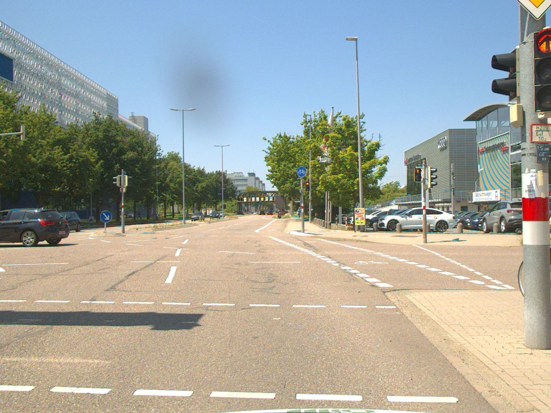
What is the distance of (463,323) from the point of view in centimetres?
706

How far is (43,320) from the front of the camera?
736cm

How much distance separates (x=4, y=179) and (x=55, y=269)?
4726cm

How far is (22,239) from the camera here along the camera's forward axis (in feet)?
70.6

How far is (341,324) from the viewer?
7.24 metres

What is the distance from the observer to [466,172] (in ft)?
244

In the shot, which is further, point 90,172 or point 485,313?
point 90,172

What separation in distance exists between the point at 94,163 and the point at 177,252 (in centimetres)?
6356

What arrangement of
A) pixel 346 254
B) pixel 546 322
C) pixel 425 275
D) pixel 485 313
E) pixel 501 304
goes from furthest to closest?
1. pixel 346 254
2. pixel 425 275
3. pixel 501 304
4. pixel 485 313
5. pixel 546 322

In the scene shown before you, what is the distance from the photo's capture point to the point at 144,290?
32.3 ft

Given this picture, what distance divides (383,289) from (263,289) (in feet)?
7.12

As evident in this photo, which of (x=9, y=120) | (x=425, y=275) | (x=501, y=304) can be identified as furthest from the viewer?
(x=9, y=120)

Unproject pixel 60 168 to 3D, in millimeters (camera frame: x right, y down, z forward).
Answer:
(-22985, -3935, 60701)

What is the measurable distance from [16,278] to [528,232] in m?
9.85

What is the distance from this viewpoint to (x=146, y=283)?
1088 centimetres

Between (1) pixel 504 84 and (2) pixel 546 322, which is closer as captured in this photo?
(1) pixel 504 84

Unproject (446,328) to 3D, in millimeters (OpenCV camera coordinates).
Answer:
(2120, 1443, 6800)

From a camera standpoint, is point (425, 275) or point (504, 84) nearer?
point (504, 84)

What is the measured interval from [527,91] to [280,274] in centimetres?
730

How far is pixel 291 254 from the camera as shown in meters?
16.9

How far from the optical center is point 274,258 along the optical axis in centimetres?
1582

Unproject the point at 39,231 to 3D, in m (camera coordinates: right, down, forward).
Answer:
(-8.91, 0.91, 21.50)

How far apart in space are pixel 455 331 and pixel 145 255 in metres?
12.1
